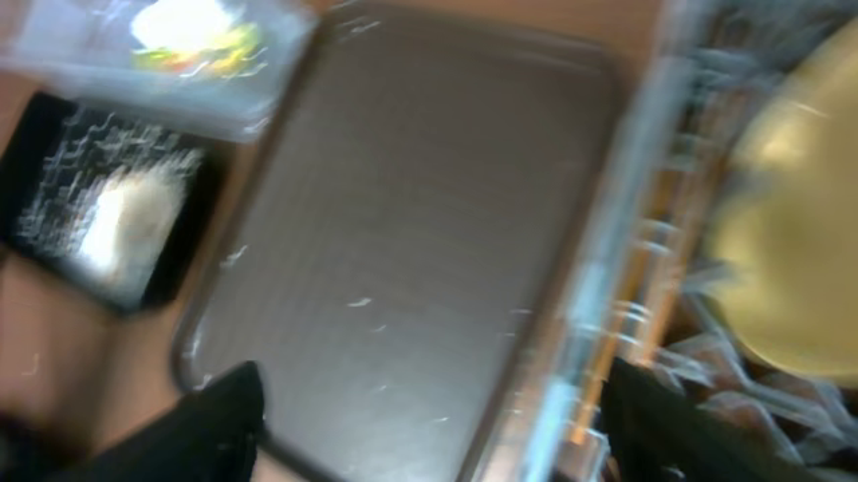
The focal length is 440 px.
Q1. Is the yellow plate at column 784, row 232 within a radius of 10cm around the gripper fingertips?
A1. no

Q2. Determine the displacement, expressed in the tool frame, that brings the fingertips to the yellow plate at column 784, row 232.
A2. 22.2cm right / 3.6cm down / 17.4cm forward

